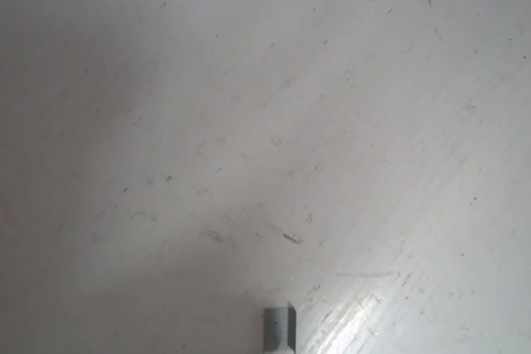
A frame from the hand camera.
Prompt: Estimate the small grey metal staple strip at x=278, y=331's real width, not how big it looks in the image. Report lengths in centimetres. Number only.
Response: 1.4

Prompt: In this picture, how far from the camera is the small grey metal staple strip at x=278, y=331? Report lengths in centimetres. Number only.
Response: 11.6

